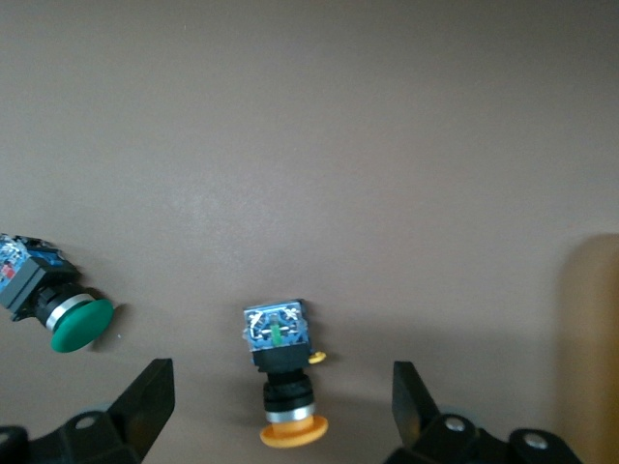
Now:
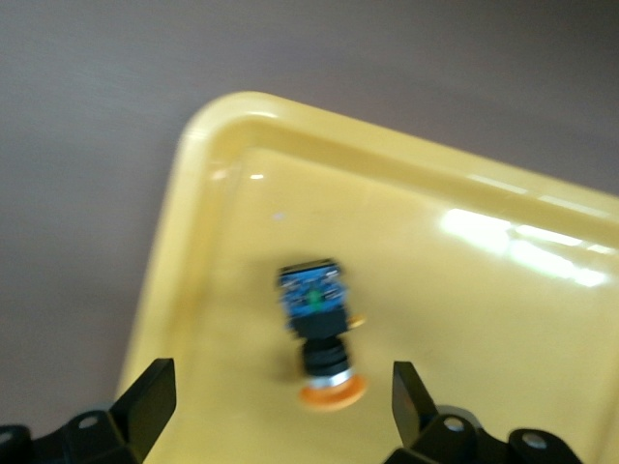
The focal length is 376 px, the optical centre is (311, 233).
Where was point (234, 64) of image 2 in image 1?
[594, 197]
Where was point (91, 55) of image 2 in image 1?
[468, 217]
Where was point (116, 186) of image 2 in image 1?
[514, 328]
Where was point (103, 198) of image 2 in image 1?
[505, 342]
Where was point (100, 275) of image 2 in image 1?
[516, 419]
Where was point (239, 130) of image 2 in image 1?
out of view
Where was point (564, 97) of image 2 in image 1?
out of view
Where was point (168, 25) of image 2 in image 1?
[528, 177]
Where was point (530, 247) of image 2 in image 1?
out of view
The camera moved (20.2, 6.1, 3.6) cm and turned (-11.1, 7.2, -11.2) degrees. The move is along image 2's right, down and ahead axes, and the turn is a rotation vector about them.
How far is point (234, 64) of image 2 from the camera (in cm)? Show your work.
In image 1: (594, 197)
Lens distortion: small
Corrected for the turn = (594, 197) rotated by (11.1, -7.2, 11.2) degrees = (540, 177)
Shift in x = 540 - 234 = 306 px
Pixels from centre = 540 - 311 = 229 px
Depth = (focal length * move right - pixels from centre * move ahead) / shift = (376 * 20.2 - 229 * 3.6) / 306 = (7595.2 - 824.4) / 306 = 6770.8 / 306 = 22.1 cm
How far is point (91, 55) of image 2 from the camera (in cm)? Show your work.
In image 1: (468, 217)
Lens distortion: small
Corrected for the turn = (468, 217) rotated by (11.1, -7.2, 11.2) degrees = (425, 171)
Shift in x = 425 - 91 = 334 px
Pixels from centre = 425 - 311 = 114 px
Depth = (focal length * move right - pixels from centre * move ahead) / shift = (376 * 20.2 - 114 * 3.6) / 334 = (7595.2 - 410.4) / 334 = 7184.8 / 334 = 21.5 cm
